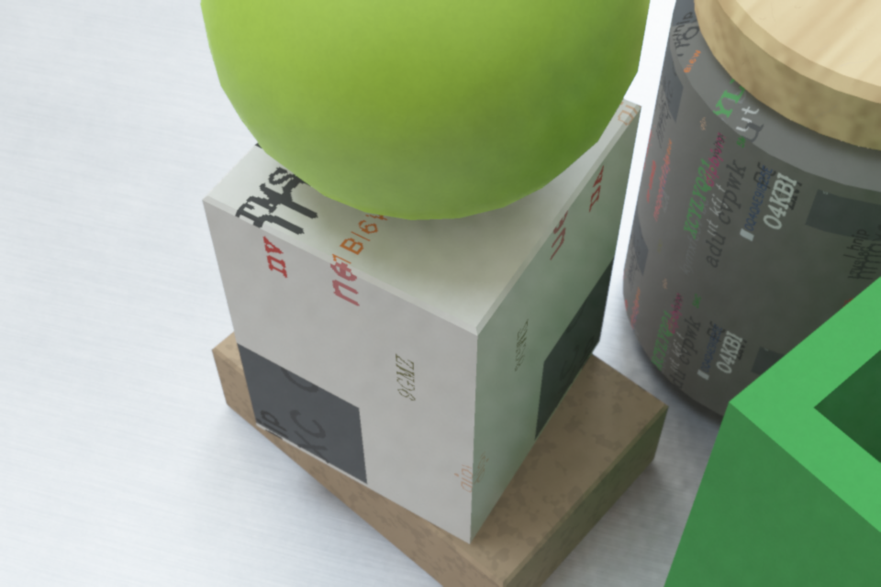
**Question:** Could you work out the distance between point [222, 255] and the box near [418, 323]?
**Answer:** Around 4.3 cm.

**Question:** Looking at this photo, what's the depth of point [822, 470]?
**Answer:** Around 16.2 cm.

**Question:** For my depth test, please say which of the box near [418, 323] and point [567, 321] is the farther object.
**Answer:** Point [567, 321].

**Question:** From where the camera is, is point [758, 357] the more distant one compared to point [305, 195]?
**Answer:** Yes.

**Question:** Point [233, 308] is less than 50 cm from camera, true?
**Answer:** Yes.

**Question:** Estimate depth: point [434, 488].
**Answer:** Around 24.5 cm.

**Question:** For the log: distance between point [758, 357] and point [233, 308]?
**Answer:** Around 11.9 cm.

